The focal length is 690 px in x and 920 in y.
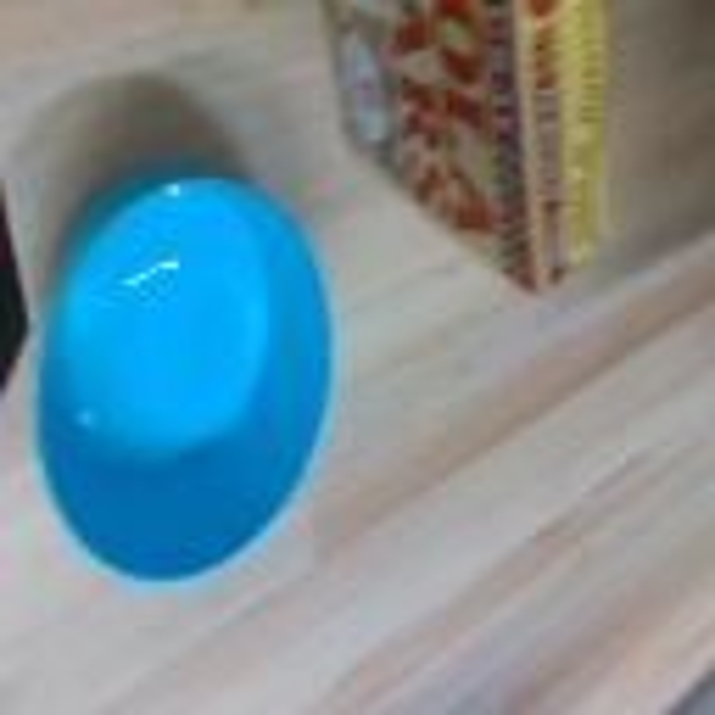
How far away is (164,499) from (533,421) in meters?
0.26

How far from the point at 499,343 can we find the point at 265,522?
0.18 meters

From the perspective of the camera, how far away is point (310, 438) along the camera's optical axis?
31.4 centimetres

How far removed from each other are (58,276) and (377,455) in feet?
0.63

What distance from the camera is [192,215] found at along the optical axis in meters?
0.30

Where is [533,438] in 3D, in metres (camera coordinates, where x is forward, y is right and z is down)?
(0.472, 0.119, 0.042)

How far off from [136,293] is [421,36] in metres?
0.14

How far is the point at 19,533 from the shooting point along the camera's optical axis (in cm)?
30.0

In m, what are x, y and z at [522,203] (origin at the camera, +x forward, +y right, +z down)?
(0.233, 0.055, -0.038)

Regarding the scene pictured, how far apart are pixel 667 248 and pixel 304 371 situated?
302mm

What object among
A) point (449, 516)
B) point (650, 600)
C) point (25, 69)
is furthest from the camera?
point (650, 600)

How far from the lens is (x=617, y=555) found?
57.8cm

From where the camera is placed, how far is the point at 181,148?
0.946ft

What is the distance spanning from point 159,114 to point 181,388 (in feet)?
0.30

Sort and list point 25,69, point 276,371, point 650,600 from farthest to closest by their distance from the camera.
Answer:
point 650,600
point 276,371
point 25,69

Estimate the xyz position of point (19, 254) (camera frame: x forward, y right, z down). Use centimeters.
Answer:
(26.8, -13.0, -2.9)

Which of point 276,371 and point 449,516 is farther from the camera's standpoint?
point 449,516

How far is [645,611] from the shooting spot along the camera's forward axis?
0.64 meters

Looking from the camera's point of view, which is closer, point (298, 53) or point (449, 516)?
point (298, 53)

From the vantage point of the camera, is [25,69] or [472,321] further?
[472,321]

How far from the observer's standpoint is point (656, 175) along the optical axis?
45.8 centimetres

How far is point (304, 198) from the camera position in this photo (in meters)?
0.33

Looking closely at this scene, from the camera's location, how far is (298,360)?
319 mm
